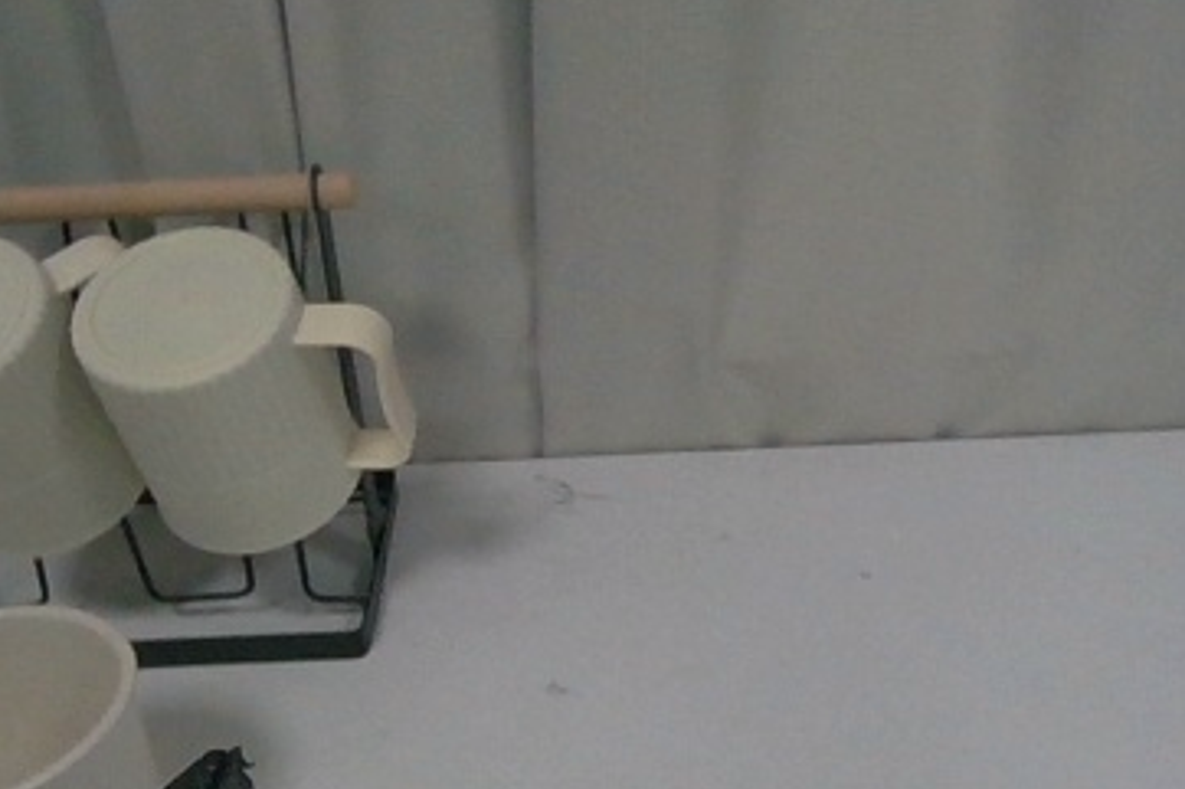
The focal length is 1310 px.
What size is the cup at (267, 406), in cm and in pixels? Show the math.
Actual size ≈ 11.8 cm
Opposite edges: (173, 233), (328, 518)
Size in the image = sqrt((328 - 173)^2 + (518 - 233)^2) = 324 px
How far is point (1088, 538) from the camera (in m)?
0.59
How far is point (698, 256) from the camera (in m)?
0.58
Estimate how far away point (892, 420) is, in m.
0.66
